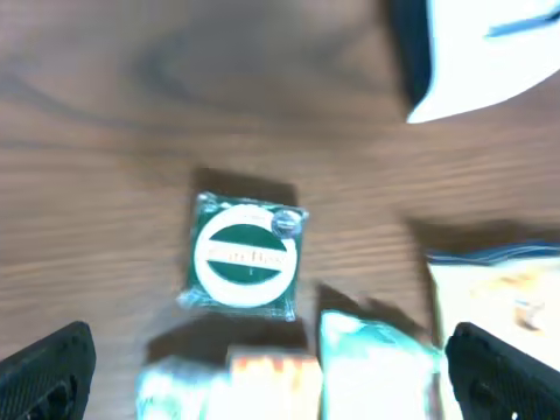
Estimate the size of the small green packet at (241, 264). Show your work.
Real span ≈ 6.4 cm
Endpoints: (235, 312), (250, 200)
Span in pixels = √((250 − 235)² + (312 − 200)²) = 113 px
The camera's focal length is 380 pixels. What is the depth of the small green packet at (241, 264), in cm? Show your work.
Distance from the camera = focal length × real span / span in pixels = 380 × 6.4 / 113 = 21.5 cm
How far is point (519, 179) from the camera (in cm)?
26.5
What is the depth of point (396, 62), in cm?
25.7
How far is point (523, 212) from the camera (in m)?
0.26
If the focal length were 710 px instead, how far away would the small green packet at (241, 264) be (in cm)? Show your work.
Distance from the camera = focal length × real span / span in pixels = 710 × 6.4 / 113 = 40.2 cm
